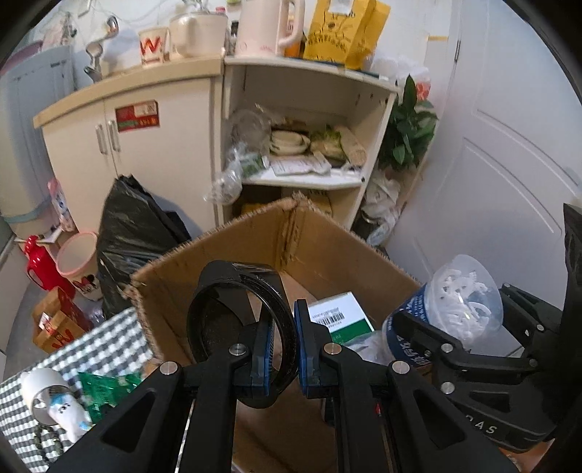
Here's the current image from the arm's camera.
Work out how far point (212, 382) is from the camera's viewpoint. approx. 6.1 cm
Depth comparison between point (265, 195) and the cardboard box seen at (327, 255): which is farther? point (265, 195)
Does point (338, 377) sit beyond the 3.3 cm mark from the camera? yes
If I'm looking through this camera, how far away is point (110, 205)? approx. 52.0 cm
Point (185, 350) — depth? approx. 25.5 cm
does the camera sit more than 6 cm from point (439, 293) yes
Estimate the distance from the camera to point (435, 85). approx. 56.2 cm
How far is point (185, 350) located from point (212, 382)? approx. 23.8 cm
